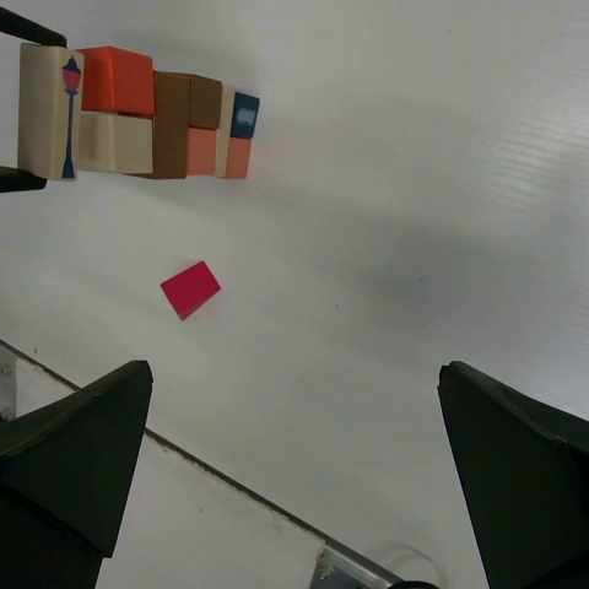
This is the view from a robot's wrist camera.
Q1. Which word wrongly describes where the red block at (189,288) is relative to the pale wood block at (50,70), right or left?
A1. left

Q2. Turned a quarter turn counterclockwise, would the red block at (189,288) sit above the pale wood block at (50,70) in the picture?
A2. yes

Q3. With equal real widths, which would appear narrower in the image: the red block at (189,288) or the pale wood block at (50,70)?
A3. the red block

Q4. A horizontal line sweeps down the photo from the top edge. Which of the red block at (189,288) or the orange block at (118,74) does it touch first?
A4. the orange block

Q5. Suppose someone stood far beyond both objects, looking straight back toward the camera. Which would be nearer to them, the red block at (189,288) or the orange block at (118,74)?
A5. the red block

